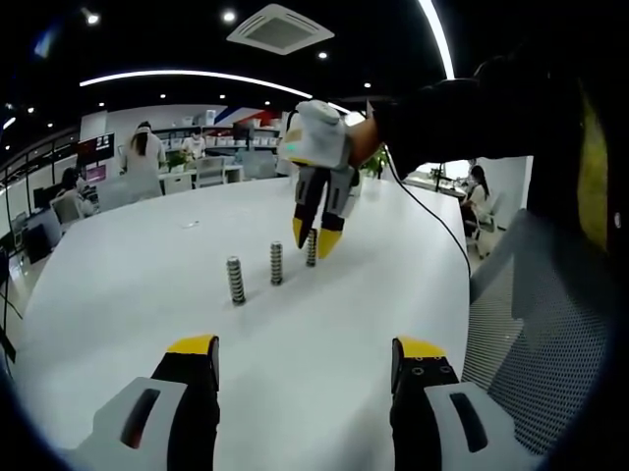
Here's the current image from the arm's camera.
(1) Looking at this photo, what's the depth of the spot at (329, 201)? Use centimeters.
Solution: 27.1cm.
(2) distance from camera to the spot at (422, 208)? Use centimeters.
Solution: 82.1cm.
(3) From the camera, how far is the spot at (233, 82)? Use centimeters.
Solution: 380.9cm.
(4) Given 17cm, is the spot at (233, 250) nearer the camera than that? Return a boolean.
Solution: False
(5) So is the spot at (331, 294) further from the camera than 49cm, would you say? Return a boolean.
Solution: False
